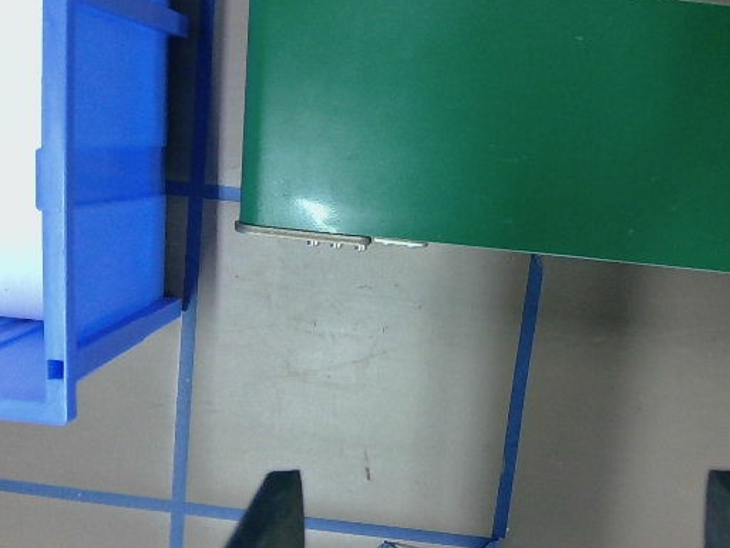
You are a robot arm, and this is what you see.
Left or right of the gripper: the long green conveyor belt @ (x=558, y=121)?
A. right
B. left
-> A
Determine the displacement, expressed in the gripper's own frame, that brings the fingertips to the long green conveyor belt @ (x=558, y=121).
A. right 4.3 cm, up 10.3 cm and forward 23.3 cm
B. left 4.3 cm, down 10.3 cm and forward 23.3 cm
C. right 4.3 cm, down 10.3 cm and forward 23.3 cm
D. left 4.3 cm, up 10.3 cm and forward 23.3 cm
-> A
